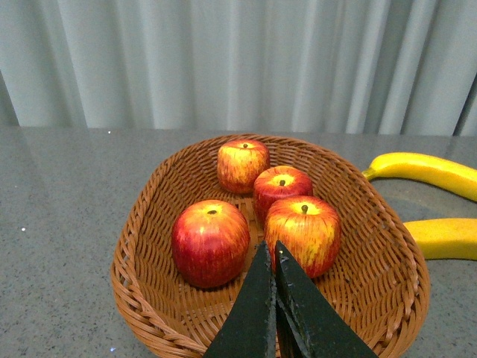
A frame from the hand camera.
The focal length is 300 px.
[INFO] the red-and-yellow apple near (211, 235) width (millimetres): 64
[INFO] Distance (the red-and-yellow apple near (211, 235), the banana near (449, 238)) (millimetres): 250
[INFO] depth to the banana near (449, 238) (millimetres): 305
